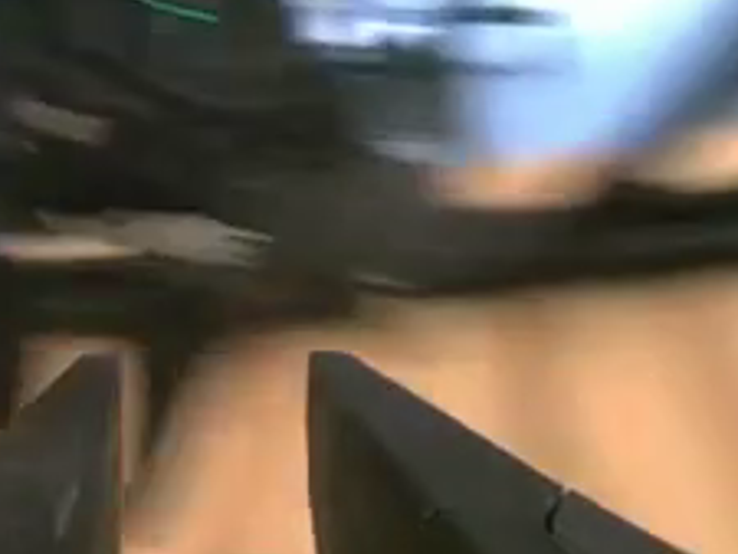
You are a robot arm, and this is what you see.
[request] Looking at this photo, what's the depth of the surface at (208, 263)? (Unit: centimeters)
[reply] 23.4 centimeters
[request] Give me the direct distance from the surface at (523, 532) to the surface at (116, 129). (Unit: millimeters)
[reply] 164 millimeters
